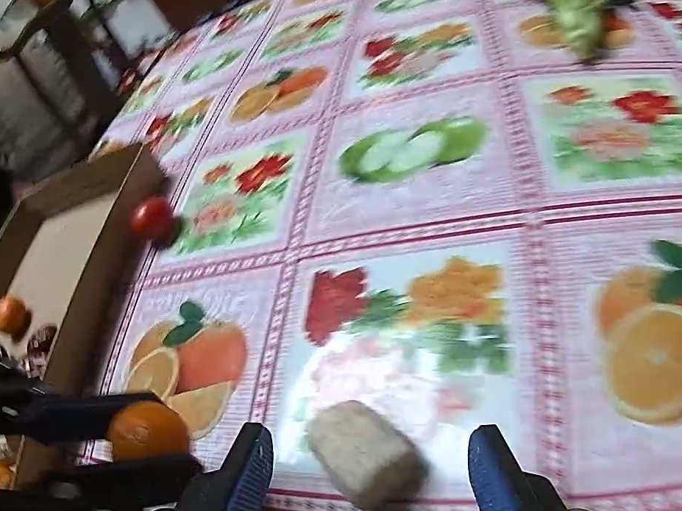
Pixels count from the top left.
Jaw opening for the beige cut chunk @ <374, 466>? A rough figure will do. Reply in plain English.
Just about 3 centimeters.
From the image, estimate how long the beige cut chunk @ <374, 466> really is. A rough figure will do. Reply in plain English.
Around 4 centimeters, longest side.
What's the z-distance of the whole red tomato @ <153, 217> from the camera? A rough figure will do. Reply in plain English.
Close to 28 centimeters.
